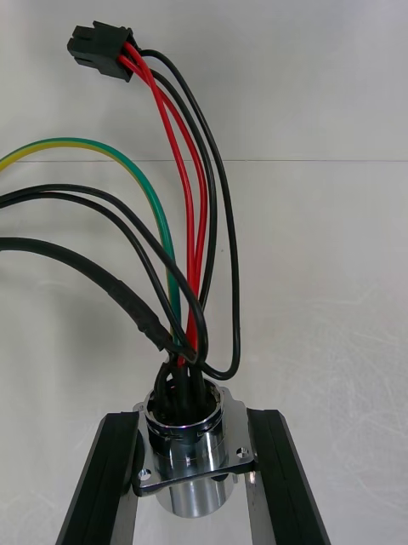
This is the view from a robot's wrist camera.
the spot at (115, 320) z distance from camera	5.5 in
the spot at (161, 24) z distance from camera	5.9 in
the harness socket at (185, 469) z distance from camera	3.5 in
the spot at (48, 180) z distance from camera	5.4 in
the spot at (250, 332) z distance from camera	5.9 in
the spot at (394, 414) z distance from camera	6.3 in
